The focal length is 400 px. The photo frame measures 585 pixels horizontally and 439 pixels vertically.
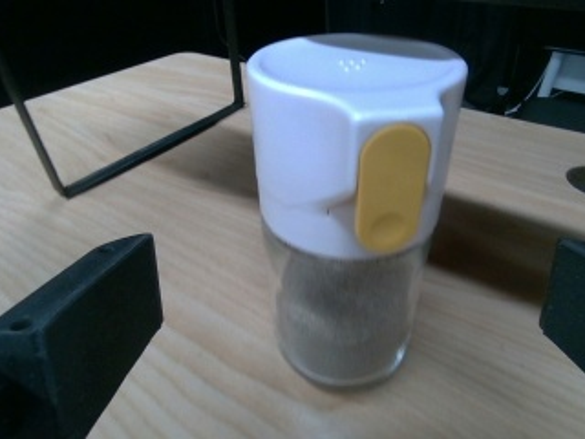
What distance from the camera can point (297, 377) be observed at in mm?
160

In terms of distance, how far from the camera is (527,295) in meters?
0.186

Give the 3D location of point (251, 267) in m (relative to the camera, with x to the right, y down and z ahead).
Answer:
(-0.021, 0.025, 0.211)

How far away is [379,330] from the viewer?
0.133 metres

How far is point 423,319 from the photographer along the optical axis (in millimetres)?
179

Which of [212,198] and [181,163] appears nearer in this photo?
[212,198]

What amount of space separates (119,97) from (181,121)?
96 mm

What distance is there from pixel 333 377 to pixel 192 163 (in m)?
0.204

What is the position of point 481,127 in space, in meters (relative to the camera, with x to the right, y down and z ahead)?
(0.163, -0.079, 0.332)

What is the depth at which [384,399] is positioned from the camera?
151 mm

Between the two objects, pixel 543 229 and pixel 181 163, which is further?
pixel 181 163

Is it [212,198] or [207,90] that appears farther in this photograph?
[207,90]

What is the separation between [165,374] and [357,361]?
0.079 meters

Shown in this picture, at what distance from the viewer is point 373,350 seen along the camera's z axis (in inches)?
5.46

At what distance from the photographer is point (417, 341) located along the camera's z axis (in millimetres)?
170

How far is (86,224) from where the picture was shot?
9.68 inches

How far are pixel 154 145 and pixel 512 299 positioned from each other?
0.886 feet

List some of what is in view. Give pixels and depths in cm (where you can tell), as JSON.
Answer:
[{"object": "shaker", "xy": [351, 207]}, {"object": "thin black rack leg", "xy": [37, 141], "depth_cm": 25.0}]
